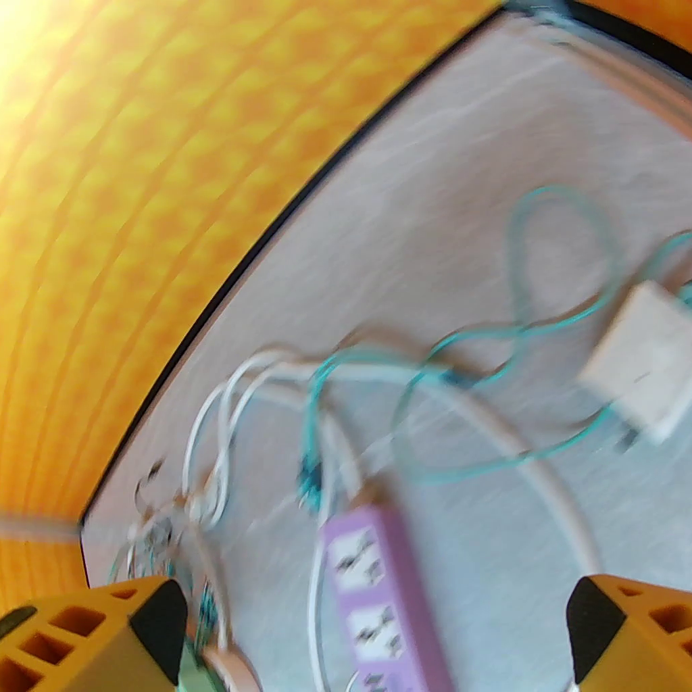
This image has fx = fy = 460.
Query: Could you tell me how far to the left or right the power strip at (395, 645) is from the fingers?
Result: Looks like 0.7 inches to the right.
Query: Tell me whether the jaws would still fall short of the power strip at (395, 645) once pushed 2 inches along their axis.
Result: yes
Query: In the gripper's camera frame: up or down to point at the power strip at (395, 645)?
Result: Direction: down.
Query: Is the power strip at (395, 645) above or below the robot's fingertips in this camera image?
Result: The power strip at (395, 645) appears below the robot's fingertips in the camera image.
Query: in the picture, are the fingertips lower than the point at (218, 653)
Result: No.
